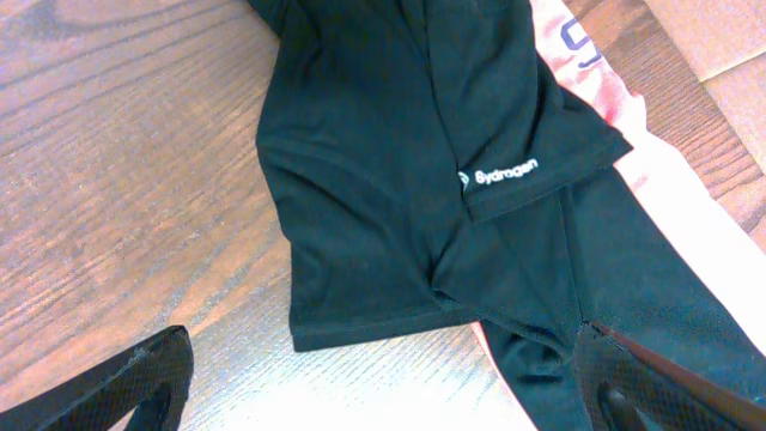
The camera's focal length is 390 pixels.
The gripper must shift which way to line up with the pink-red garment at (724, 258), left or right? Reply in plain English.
For alignment with the pink-red garment at (724, 258), the direction of travel is right.
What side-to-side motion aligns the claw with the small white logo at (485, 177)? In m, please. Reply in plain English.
In the left-right direction, the small white logo at (485, 177) is displaced from the claw by 0.081 meters to the right.
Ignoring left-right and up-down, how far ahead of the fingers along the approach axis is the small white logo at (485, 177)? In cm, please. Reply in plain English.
The remaining forward travel before the fingers are even with the small white logo at (485, 177) is 21.5 centimeters.
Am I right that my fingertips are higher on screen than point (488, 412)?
Yes.
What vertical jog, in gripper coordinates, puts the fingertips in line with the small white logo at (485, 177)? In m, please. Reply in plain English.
In the gripper frame, the vertical correction needed to align with the small white logo at (485, 177) is 0.029 meters down.
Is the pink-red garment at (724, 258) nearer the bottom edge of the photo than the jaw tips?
No.
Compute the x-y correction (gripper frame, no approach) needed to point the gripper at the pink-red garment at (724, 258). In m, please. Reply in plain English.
The sideways and vertical offset from the gripper's axis to the pink-red garment at (724, 258) is 0.298 meters to the right and 0.102 meters down.
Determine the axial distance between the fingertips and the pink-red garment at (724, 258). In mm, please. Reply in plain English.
Projected onto the approach axis, the distance from the fingertips to the pink-red garment at (724, 258) comes to 218 millimeters.
